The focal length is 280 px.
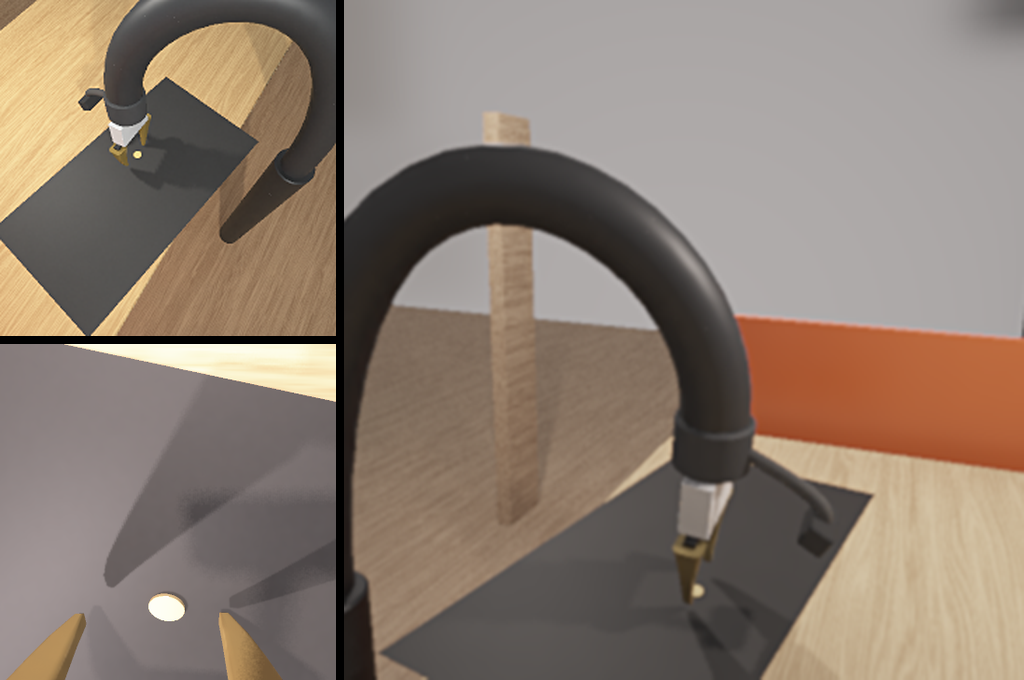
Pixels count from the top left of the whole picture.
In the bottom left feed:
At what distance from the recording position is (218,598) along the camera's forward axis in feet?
0.424

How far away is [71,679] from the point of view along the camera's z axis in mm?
191

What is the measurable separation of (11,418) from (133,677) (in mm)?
164

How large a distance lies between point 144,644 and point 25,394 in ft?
0.443

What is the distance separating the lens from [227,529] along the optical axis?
0.108 metres

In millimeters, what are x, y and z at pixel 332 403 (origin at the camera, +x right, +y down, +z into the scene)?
(49, -32, 80)

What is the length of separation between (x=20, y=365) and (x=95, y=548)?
0.074 meters

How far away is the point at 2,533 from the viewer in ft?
0.424

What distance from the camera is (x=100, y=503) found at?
0.366 feet

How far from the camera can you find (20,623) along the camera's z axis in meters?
0.165

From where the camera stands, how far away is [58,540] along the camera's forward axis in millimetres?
126

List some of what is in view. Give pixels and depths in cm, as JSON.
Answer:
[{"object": "coin", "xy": [166, 607], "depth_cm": 13.5}]

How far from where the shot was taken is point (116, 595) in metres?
0.139

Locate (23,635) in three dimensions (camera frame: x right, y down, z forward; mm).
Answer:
(-87, 75, 171)
